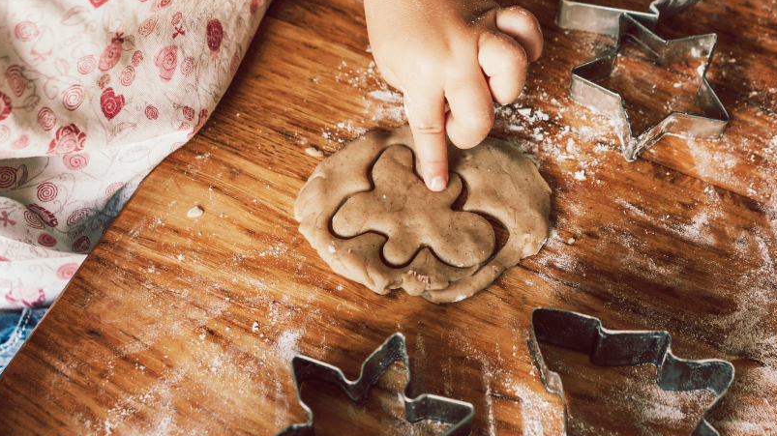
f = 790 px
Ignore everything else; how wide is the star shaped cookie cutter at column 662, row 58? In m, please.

0.058 m.

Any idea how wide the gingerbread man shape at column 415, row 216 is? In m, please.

0.051 m.

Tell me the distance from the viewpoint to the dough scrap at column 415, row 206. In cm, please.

27.2 cm.

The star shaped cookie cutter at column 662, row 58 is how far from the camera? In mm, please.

301 mm.

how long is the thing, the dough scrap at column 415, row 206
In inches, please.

3.4 in.

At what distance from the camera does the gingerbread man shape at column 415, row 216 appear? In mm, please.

270 mm.

